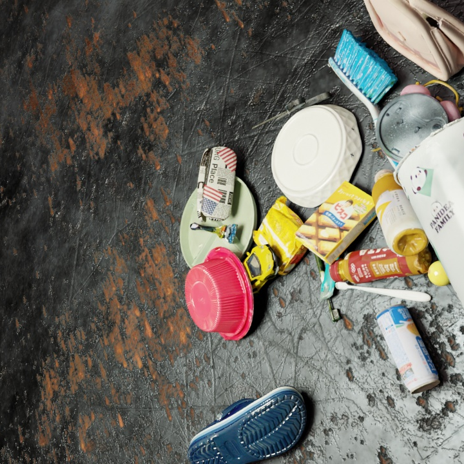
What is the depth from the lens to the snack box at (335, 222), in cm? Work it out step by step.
Edge pixels: (365, 192), (311, 251)
Physical size across the line of sight ≈ 14.3 cm
Apparent size = √((365 - 311)² + (251 - 192)²) = 80 px
Focal length ≈ 590 px
Depth = focal length × physical size / apparent size = 590 × 14.3 / 80 = 105.5 cm
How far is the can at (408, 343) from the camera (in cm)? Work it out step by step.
Edge pixels: (388, 308), (426, 390)
Physical size across the line of sight ≈ 14.3 cm
Apparent size = √((426 - 388)² + (390 - 308)²) = 90 px
Depth = focal length × physical size / apparent size = 590 × 14.3 / 90 = 93.7 cm
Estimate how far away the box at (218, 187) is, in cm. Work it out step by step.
Edge pixels: (219, 146), (212, 220)
Physical size across the line of sight ≈ 15.9 cm
Apparent size = √((219 - 212)² + (220 - 146)²) = 74 px
Depth = focal length × physical size / apparent size = 590 × 15.9 / 74 = 126.8 cm
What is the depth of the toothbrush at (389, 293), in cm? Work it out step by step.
Edge pixels: (335, 284), (431, 298)
Physical size across the line of sight ≈ 16.5 cm
Apparent size = √((431 - 335)² + (298 - 284)²) = 97 px
Depth = focal length × physical size / apparent size = 590 × 16.5 / 97 = 100.4 cm
